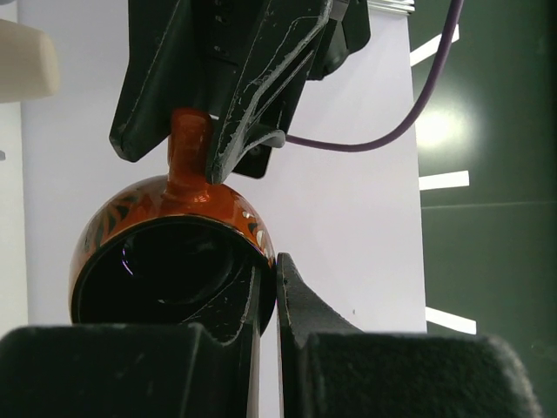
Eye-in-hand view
1. quick check: pixel x=143, y=91 or pixel x=483, y=211 closer to cam?
Pixel x=143, y=91.
2. Which is nearer to us in this shot, pixel x=225, y=253 or pixel x=341, y=252?
Pixel x=225, y=253.
3. Please report the distance between the lens and pixel x=171, y=37.
About 105 millimeters.
4. Estimate depth: pixel x=97, y=91.
About 691 millimeters.
5. How far off is pixel x=337, y=30 from whoever took this picture?
About 238 millimeters.
